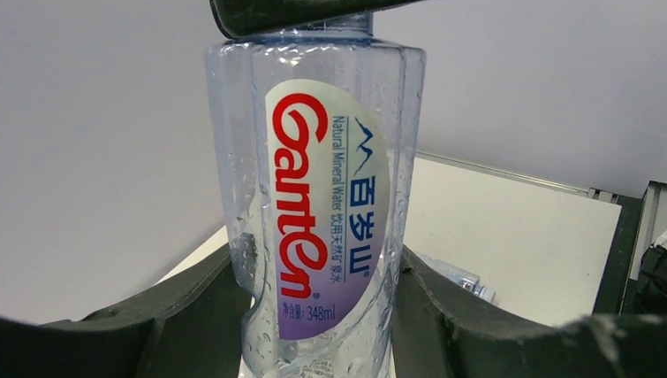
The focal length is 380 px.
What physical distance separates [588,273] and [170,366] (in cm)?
71.0

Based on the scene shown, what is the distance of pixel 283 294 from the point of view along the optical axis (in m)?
0.091

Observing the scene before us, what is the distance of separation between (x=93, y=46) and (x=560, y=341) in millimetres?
694

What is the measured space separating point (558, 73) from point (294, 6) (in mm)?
800

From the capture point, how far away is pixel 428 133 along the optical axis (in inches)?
38.63

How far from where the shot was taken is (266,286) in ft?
0.306

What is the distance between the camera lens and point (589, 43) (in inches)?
26.15

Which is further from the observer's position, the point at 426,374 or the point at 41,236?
the point at 41,236

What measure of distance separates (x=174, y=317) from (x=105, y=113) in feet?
2.132

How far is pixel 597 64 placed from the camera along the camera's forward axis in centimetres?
67.3

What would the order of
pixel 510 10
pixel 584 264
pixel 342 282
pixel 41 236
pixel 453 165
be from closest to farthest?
pixel 342 282, pixel 41 236, pixel 584 264, pixel 510 10, pixel 453 165

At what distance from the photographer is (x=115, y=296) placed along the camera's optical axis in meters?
0.705

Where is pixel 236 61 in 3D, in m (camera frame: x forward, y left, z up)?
(0.080, 0.020, 0.026)

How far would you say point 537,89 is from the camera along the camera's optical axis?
2.496ft

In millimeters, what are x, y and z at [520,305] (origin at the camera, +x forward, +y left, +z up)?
(590, -293, -183)

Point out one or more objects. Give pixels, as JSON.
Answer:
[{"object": "clear bottle", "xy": [322, 222]}]

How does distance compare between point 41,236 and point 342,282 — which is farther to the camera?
point 41,236

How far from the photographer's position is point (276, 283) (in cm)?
9.1
